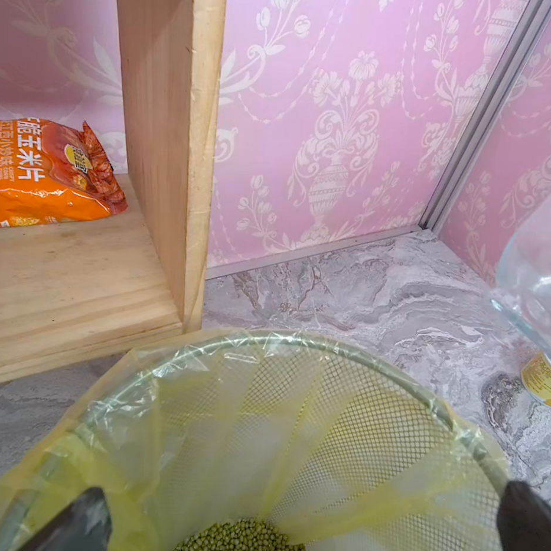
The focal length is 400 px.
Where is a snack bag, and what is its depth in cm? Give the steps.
Position in the image: (24, 171)
Opposite edges: (1, 121), (7, 226)
Apparent size = √((7 - 1)² + (226 - 121)²) = 105 px
Actual size ≈ 8.6 cm
Depth = focal length · actual size / apparent size = 400 · 8.6 / 105 = 32.8 cm
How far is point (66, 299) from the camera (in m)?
0.286
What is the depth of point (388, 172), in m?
0.762
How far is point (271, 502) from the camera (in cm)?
34.5
